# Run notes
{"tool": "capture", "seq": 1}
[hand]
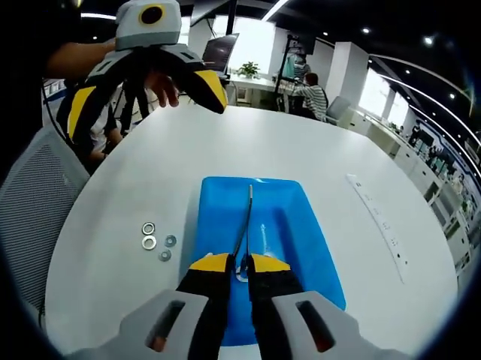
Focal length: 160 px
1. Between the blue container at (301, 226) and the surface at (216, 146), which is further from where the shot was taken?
That's the surface at (216, 146).
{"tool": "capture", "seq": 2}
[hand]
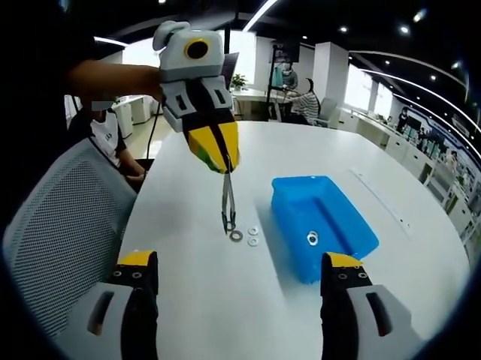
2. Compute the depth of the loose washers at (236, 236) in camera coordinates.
Maybe 223mm.
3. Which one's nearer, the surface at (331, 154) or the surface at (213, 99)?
The surface at (213, 99).
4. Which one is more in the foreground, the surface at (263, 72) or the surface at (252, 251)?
Pretty sure it's the surface at (252, 251).
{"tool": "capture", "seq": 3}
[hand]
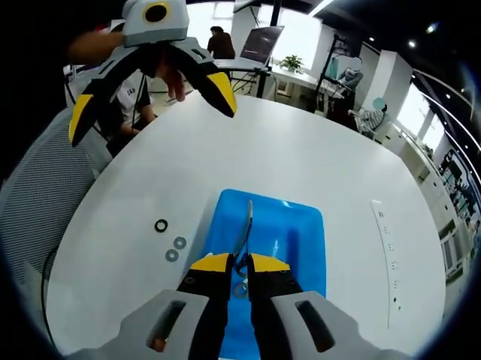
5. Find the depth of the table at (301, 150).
Looks like 358mm.
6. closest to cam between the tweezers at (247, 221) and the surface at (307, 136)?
The nearer one is the tweezers at (247, 221).
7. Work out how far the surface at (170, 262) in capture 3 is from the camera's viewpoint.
Approximately 156mm.
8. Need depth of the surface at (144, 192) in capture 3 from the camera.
Maybe 213mm.
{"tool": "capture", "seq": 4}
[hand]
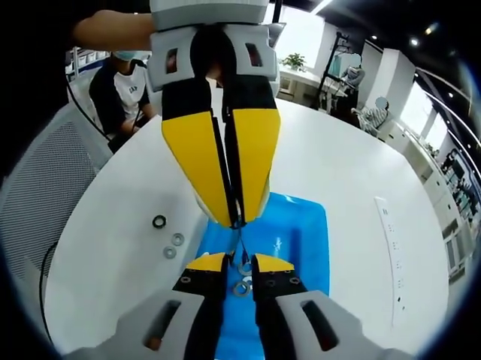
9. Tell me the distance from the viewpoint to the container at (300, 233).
Roughly 189mm.
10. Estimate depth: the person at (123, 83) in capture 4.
That's 482mm.
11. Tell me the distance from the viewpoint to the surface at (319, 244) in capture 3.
It's roughly 148mm from the lens.
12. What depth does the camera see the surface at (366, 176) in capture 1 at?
It's about 356mm away.
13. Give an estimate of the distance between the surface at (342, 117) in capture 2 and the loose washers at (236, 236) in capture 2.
Close to 3744mm.
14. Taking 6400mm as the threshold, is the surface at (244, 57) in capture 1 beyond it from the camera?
No.
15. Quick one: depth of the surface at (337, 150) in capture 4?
Roughly 371mm.
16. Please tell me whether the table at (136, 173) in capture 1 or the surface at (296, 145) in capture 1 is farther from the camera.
Looks like the surface at (296, 145) in capture 1.
